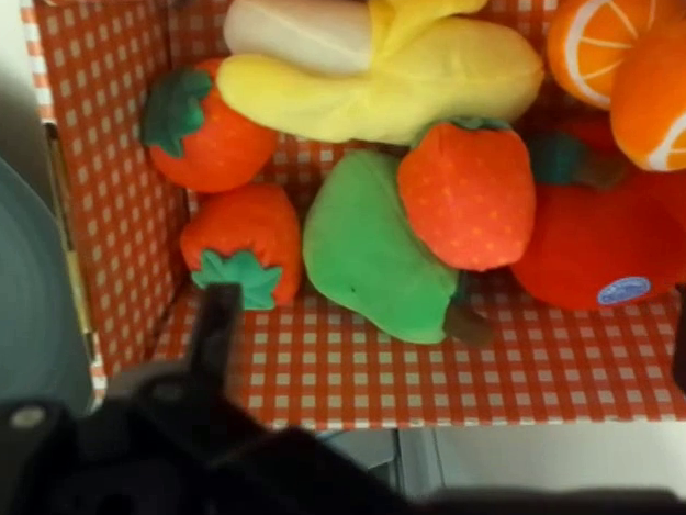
1. Taking the red strawberry seen at 468,196 as the closer one, how much farther is the surface at 589,457? Tell me briefly.
Just about 181 millimetres.
2. Let me know the depth of the plain red apple-like toy seen at 610,243. Tell me briefly.
Depth: 302 millimetres.
3. Estimate how far the red-and-white checkered open box seen at 561,387 lies from the red strawberry seen at 468,196 in the physical scene. Tell me briefly.
Estimated: 93 millimetres.
4. Please tell me the depth of the red-and-white checkered open box seen at 561,387 as seen from the camera. Tell me briefly.
Roughly 326 millimetres.
